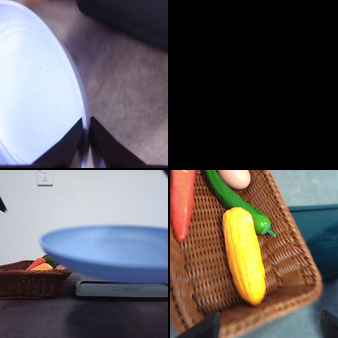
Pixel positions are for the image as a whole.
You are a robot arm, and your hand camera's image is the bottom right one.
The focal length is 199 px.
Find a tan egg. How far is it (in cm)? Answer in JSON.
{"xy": [233, 173], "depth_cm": 32.6}
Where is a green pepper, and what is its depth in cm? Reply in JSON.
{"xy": [237, 200], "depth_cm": 31.8}
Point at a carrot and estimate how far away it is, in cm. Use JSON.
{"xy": [182, 198], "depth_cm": 27.2}
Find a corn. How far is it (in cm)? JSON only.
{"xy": [243, 255], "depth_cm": 26.0}
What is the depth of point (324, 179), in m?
0.507
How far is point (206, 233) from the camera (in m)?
0.302
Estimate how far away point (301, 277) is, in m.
0.297
